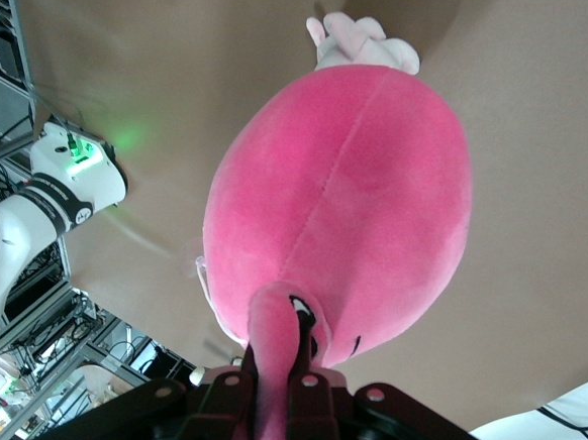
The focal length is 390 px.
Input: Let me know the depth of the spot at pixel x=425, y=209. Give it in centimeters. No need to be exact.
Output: 17 centimeters
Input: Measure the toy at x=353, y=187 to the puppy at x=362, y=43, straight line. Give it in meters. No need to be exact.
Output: 0.29 meters
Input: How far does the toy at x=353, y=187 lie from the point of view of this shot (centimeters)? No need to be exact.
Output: 16 centimeters
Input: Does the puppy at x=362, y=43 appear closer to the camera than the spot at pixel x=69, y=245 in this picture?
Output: yes
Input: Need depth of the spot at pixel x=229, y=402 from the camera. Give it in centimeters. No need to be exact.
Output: 11 centimeters
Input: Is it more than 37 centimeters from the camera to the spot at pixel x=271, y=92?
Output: yes
